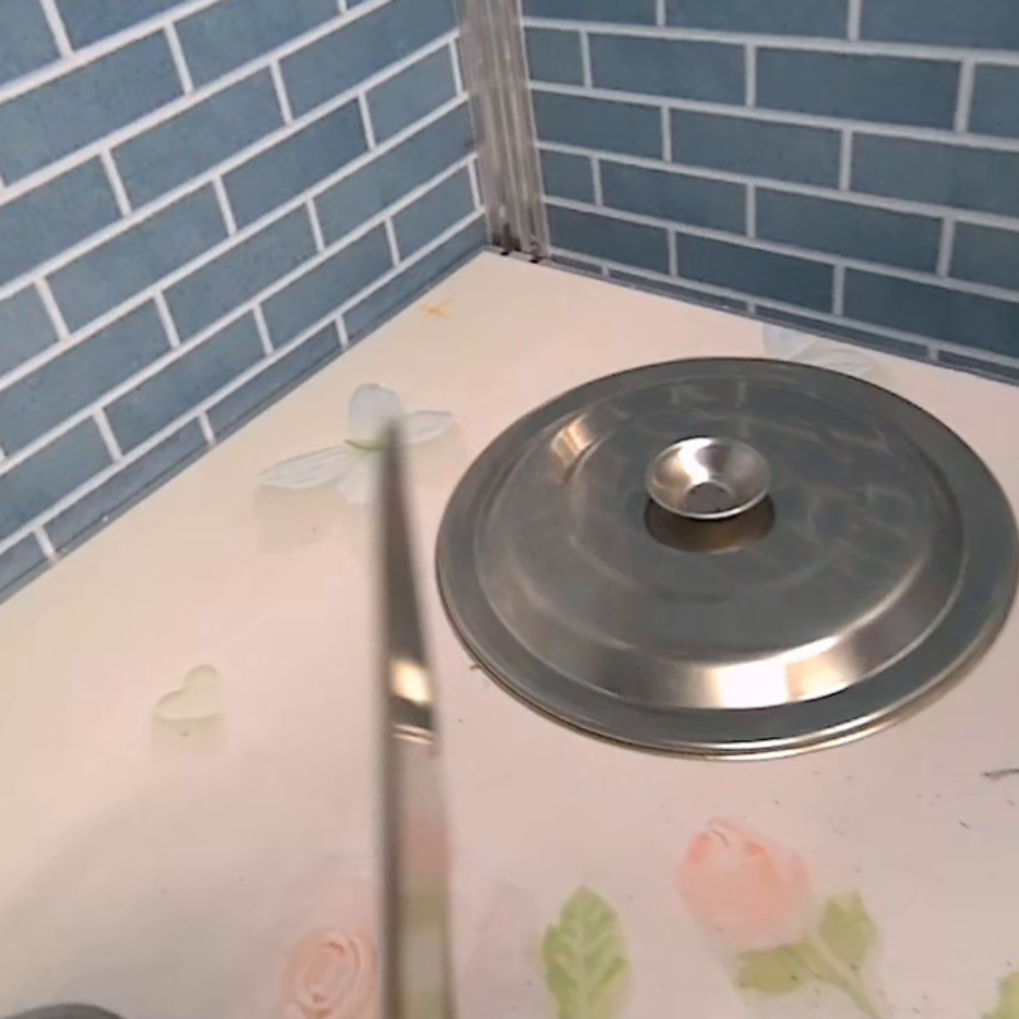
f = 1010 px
**Question:** Confirm or deny: the lid at pixel column 732, row 541 is wider than 20 centimeters. (Y/N)
**Answer:** Y.

